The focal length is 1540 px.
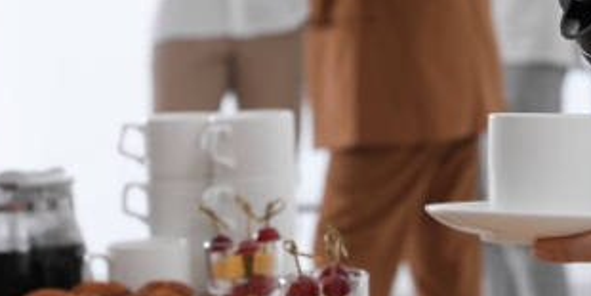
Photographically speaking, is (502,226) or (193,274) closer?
(502,226)

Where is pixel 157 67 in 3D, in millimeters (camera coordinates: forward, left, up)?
(3768, 334, 194)

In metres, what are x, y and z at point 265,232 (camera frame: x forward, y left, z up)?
(1.49, 0.03, -0.08)

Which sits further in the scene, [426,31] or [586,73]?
[586,73]

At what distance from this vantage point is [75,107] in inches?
182

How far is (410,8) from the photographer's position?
9.74 ft

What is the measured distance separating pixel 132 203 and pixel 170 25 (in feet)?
2.90

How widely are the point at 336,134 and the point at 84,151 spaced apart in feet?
5.77

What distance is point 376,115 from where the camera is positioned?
295 centimetres

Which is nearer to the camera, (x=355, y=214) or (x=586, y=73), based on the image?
(x=355, y=214)

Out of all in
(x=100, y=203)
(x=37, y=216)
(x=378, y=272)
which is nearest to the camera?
(x=37, y=216)

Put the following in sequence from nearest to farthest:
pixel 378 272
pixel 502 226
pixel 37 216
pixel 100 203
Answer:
pixel 502 226, pixel 37 216, pixel 378 272, pixel 100 203

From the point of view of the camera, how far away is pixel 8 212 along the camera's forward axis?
5.84 ft

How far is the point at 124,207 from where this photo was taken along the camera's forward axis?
6.21 ft

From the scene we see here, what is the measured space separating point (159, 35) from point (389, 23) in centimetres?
96

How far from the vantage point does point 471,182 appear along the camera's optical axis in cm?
311

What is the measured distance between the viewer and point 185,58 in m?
3.75

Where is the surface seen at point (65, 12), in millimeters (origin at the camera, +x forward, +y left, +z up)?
(4612, 677, 400)

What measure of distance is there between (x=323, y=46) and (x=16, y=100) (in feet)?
5.80

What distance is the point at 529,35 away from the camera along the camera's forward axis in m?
3.83

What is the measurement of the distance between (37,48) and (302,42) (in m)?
1.08

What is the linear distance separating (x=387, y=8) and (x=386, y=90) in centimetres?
16

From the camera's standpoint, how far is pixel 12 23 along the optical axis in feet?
15.0
